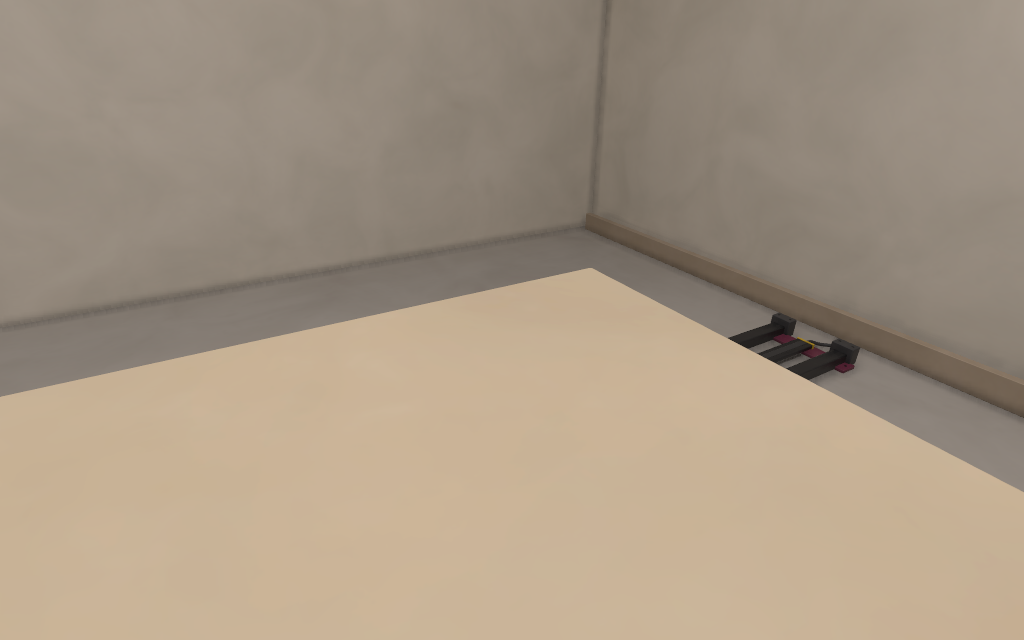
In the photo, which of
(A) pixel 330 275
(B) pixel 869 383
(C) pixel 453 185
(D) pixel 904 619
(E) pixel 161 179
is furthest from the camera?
(C) pixel 453 185

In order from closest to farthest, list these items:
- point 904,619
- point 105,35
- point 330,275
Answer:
point 904,619 < point 105,35 < point 330,275

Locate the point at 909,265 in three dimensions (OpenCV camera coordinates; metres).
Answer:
(1.246, -0.171, 1.648)

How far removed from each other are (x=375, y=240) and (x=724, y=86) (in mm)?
1614

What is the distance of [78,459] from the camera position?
19.4 cm

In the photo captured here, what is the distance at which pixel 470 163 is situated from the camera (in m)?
2.518

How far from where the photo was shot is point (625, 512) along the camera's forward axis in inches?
6.76

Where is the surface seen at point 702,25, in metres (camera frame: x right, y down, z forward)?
(0.762, -1.179, 2.104)

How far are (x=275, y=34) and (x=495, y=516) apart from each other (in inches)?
89.21

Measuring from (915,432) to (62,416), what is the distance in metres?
1.702

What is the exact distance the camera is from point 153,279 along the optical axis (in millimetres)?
2058

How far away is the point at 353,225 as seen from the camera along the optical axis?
7.741 ft

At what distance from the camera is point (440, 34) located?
2.222 meters

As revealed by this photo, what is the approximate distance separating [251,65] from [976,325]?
2.537 meters

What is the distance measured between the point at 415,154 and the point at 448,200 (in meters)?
0.270

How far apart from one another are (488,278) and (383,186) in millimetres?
633

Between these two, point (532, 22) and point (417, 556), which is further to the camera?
point (532, 22)

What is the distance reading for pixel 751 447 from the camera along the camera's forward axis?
0.657ft

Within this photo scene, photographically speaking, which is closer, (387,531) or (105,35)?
(387,531)

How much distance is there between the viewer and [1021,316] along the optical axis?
143.7 centimetres

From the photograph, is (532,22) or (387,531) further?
(532,22)

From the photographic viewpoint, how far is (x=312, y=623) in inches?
5.44

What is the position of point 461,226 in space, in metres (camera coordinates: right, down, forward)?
(-0.252, -0.467, 2.627)
